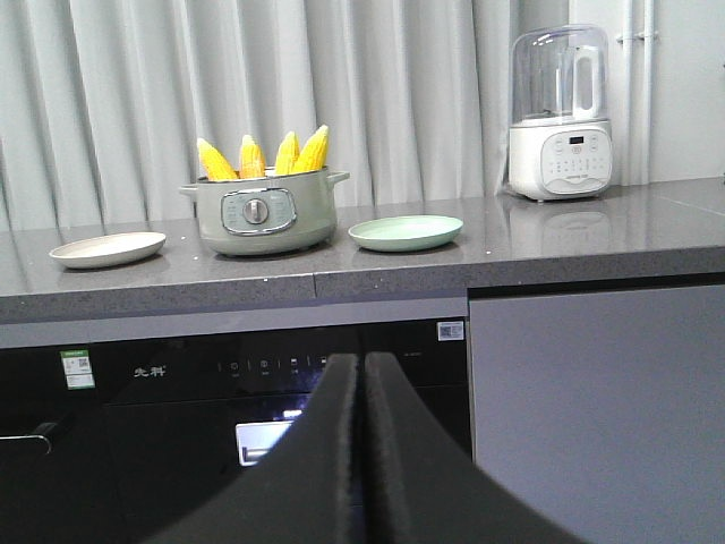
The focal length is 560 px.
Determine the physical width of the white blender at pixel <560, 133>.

0.226 metres

